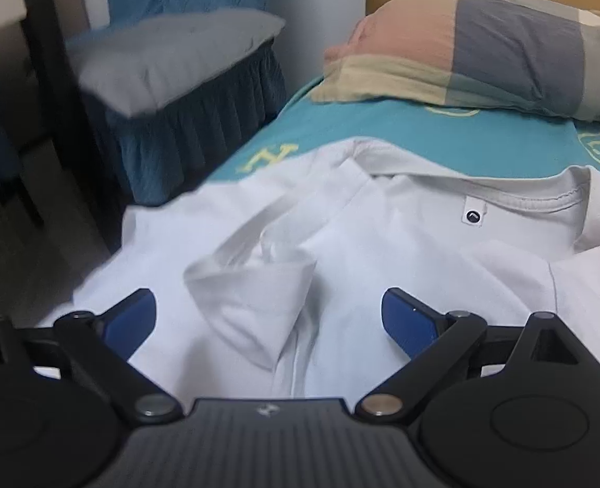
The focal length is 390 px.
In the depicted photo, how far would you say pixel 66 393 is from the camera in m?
0.056

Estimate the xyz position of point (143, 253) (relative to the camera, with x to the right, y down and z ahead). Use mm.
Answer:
(-107, 8, 251)

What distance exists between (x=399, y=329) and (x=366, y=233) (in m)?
0.114

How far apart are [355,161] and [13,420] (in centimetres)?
25.7

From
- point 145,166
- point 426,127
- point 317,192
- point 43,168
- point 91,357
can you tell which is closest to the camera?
point 91,357

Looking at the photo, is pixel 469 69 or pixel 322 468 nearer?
pixel 322 468

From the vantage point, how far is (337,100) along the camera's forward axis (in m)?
0.411

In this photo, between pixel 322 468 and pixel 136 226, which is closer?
pixel 322 468

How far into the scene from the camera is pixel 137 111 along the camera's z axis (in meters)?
0.489

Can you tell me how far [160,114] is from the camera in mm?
598

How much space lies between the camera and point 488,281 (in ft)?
0.570

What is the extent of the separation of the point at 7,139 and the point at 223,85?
21.95 inches

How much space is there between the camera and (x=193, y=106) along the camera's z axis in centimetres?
65.6

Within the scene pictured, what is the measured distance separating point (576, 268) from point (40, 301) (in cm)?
92.2

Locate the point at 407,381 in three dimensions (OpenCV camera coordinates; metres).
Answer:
(0.020, 0.026, 0.069)

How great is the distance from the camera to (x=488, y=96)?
1.202ft

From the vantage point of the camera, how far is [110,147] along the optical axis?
23.44 inches

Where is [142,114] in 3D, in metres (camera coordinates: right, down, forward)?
(-0.224, -0.182, 0.498)

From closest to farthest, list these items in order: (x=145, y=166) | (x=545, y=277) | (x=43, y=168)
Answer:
(x=545, y=277) < (x=145, y=166) < (x=43, y=168)

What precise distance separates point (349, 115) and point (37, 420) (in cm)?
38.1

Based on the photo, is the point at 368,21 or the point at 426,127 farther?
the point at 368,21

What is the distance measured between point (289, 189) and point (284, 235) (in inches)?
1.70

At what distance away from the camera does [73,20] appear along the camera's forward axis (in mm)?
1191
